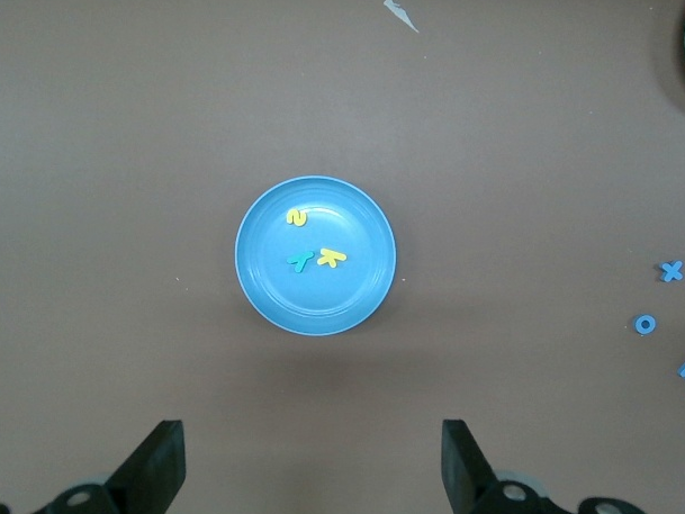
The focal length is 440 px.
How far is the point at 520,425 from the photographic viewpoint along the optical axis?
0.576m

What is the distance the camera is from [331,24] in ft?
1.734

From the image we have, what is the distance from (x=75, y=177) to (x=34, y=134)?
0.241ft

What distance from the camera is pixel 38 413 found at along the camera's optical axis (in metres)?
0.591

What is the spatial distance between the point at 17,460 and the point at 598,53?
0.931 m

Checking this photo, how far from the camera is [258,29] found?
0.531m

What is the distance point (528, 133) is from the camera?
0.536 metres

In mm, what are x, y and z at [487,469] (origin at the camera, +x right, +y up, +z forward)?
(39, -58, 116)

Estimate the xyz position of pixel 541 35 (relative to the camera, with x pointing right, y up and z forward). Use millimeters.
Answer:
(239, 266, 524)

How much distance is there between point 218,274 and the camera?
0.565m

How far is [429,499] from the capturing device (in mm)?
590

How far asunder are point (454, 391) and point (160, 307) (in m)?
0.405

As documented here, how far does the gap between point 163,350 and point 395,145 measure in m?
0.403

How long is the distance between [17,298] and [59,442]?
207 millimetres

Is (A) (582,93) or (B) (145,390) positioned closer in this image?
(A) (582,93)

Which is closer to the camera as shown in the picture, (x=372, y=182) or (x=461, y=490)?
(x=461, y=490)

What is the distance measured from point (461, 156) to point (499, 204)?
76 mm

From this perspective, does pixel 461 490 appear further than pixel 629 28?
No

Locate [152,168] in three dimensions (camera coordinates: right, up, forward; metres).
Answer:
(-0.241, 0.113, 0.552)

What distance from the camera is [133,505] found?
113mm

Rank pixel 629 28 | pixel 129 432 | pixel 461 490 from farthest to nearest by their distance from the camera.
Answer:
pixel 129 432, pixel 629 28, pixel 461 490

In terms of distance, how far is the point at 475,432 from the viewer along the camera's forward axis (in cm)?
57.8

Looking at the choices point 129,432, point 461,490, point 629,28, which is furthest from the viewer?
point 129,432
